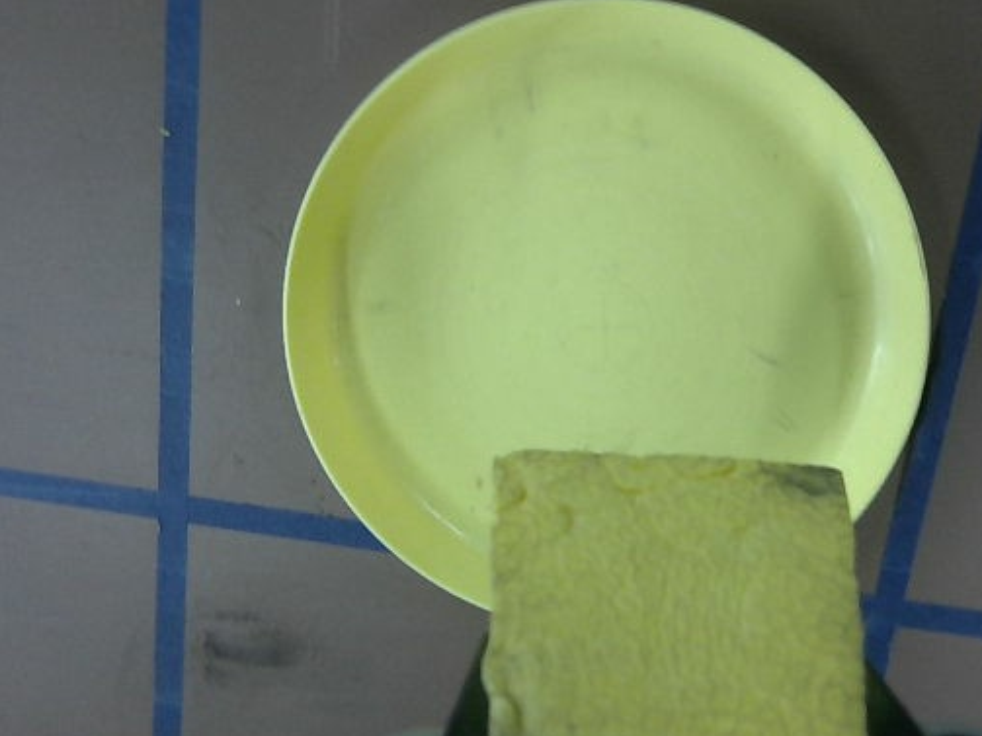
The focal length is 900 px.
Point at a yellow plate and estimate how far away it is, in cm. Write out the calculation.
Pixel: (604, 225)
Opposite edges: (288, 360), (907, 205)
Apparent size = √((907 − 288)² + (360 − 205)²) = 638 px
True size ≈ 18.2 cm
Depth = focal length × true size / apparent size = 900 × 18.2 / 638 = 25.7 cm
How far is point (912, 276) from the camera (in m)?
0.25
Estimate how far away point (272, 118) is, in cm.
26.5
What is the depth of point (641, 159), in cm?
26.2
